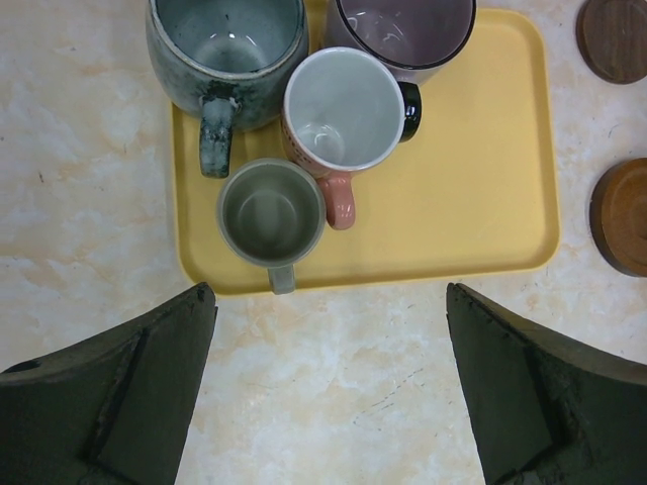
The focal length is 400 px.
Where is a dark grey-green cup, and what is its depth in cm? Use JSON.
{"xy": [270, 211], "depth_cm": 28.8}
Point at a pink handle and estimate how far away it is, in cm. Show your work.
Location: (336, 187)
Edges: (326, 205), (353, 198)
Size in the image = sqrt((353 - 326)^2 + (205 - 198)^2) = 28 px
Real size ≈ 1.7 cm
Distance = focal length * real size / size in the image = 400 * 1.7 / 28 = 24.3 cm
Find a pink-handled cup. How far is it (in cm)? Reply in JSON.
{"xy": [342, 121], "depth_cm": 28.2}
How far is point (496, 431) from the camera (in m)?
0.10
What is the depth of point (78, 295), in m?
0.26
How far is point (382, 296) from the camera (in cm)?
30.9
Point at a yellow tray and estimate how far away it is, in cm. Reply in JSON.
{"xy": [461, 201], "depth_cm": 32.4}
